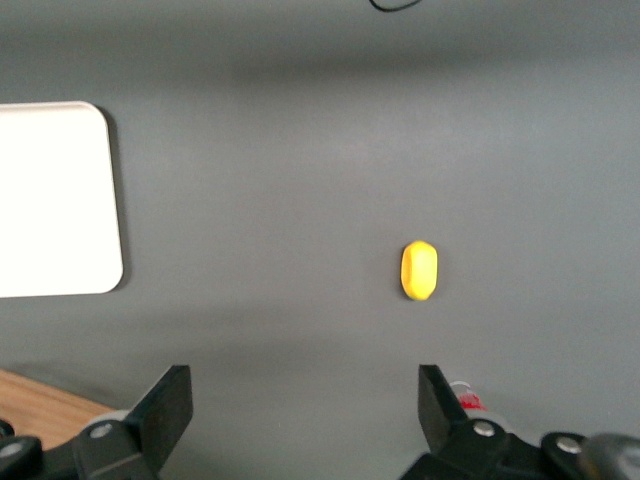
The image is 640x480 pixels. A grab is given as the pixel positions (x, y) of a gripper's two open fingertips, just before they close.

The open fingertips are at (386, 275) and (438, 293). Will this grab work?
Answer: Yes

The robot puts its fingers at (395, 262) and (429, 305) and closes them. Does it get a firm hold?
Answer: No

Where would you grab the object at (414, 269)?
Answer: [[393, 269], [438, 269]]

